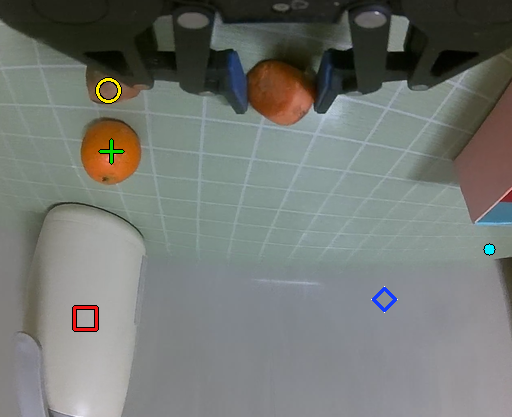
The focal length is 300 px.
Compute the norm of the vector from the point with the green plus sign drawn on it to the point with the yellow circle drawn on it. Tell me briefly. About 0.049 meters.
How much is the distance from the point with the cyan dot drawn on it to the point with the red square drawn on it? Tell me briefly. I get 0.583 meters.
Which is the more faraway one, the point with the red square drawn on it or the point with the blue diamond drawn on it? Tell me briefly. It would be the point with the blue diamond drawn on it.
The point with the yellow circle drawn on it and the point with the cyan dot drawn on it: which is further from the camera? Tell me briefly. The point with the cyan dot drawn on it.
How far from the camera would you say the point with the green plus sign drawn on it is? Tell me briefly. Maybe 0.164 meters.
